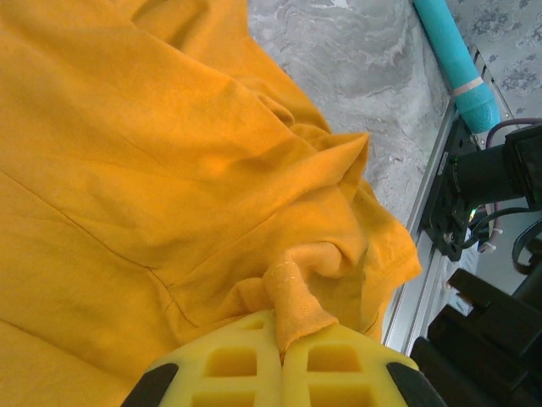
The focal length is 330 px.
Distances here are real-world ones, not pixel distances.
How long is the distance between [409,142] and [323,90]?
13.2cm

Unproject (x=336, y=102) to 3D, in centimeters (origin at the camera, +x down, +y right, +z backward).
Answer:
(-9.1, 5.5, -29.9)

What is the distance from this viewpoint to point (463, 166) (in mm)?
374

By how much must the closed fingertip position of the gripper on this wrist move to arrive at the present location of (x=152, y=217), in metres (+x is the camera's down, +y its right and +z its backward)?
(-0.029, -0.056, -0.053)

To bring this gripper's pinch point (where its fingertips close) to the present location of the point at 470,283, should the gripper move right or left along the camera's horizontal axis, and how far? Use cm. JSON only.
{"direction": "right", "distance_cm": 8.8}

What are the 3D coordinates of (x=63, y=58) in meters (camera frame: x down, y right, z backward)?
(-0.063, -0.092, -0.144)

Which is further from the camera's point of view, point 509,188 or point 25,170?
point 509,188

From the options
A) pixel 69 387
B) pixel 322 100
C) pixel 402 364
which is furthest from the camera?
pixel 322 100

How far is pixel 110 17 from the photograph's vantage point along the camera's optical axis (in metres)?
0.160

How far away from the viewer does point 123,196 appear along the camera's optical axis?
5.66 inches

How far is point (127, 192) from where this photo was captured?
0.145 m

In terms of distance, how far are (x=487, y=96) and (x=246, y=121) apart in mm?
410

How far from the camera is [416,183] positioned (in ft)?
1.171

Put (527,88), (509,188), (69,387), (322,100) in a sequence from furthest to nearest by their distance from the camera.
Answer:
(527,88), (509,188), (322,100), (69,387)

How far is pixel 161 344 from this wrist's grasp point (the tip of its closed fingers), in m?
0.077

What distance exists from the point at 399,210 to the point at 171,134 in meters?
0.247

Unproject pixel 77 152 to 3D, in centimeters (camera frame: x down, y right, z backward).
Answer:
(-2.2, -8.5, -14.1)

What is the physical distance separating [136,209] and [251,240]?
52 millimetres

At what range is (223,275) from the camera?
0.151 metres

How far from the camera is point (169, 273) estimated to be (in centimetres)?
14.8

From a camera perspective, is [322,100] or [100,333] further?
[322,100]

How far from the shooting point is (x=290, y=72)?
26.9 centimetres

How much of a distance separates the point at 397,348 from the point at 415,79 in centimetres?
30.8

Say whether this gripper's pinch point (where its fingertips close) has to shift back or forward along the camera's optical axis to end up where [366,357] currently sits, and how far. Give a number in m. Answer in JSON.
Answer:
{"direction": "back", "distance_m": 0.029}

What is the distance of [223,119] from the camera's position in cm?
16.0

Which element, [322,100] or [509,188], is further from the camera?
[509,188]

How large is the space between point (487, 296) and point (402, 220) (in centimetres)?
18.6
